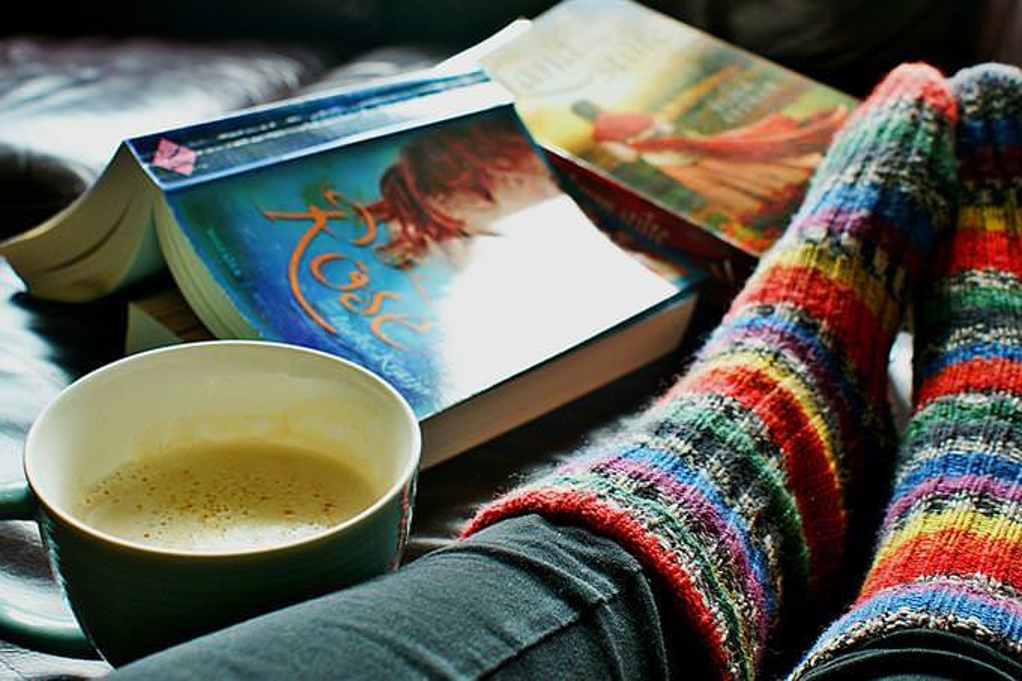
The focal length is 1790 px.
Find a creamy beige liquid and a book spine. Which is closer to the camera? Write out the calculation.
Creamy beige liquid: pixel (226, 498), depth ~ 51.7 cm
Book spine: pixel (656, 226), depth ~ 75.3 cm
Depths: 51.7 < 75.3
Closer to the camera: creamy beige liquid
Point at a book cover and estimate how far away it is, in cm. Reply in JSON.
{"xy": [393, 236], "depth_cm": 68.3}
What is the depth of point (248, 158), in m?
0.655
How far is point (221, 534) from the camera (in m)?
0.503
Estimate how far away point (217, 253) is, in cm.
63.0
